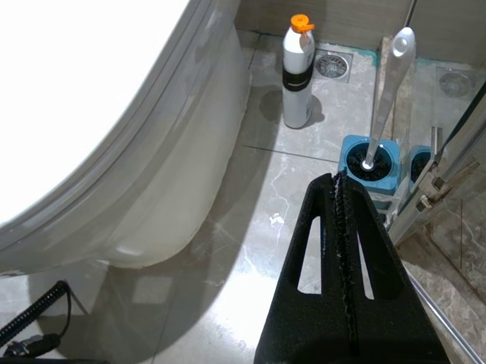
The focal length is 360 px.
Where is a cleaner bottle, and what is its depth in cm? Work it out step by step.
Position in the image: (298, 44)
Endpoints: (282, 70), (312, 71)
Apparent size = sqrt((312 - 282)**2 + (71 - 70)**2) = 30 px
Physical size ~ 5.9 cm
Distance from the camera = focal length * physical size / apparent size = 360 * 5.9 / 30 = 70.8 cm
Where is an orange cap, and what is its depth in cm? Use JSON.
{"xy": [300, 20], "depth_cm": 61.9}
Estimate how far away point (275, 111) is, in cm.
86.6
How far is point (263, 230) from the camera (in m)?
0.749
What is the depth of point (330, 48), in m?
0.954
